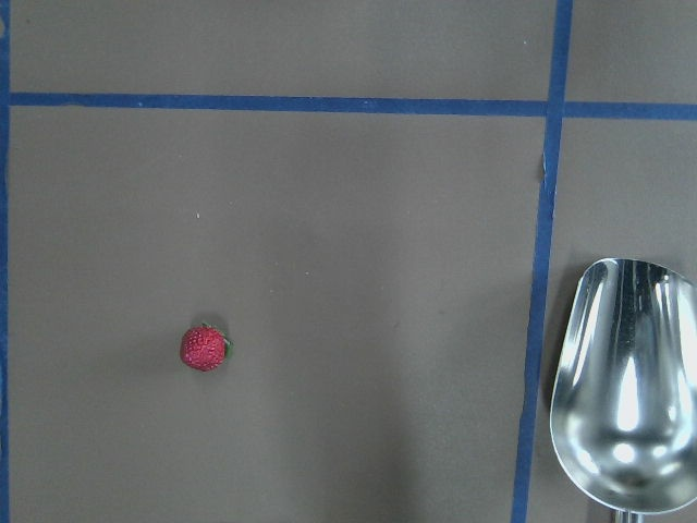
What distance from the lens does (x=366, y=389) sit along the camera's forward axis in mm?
358

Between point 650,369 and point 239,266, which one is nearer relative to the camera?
point 650,369

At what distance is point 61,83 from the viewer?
37.2 centimetres

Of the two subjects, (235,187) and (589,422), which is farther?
(235,187)

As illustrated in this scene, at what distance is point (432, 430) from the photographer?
353 millimetres

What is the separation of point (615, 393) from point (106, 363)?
360mm

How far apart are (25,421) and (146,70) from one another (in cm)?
29.0

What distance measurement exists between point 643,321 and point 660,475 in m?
0.093

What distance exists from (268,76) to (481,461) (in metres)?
0.306

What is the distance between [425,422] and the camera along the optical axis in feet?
1.160

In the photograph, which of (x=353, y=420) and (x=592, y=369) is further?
(x=353, y=420)

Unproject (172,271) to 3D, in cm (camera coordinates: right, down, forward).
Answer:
(-13.1, 0.9, 37.2)

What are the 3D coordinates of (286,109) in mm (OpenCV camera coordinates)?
(-44, -104, 350)

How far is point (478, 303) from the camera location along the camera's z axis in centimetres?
34.2

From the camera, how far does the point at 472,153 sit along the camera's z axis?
33.4 cm

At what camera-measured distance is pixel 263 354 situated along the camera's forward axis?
14.44 inches

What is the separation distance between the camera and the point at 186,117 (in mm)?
361

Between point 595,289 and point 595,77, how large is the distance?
0.442 ft

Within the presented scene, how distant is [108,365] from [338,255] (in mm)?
198

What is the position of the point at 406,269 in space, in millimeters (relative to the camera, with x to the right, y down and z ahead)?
(39, 7, 347)

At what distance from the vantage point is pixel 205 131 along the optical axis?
36.0cm
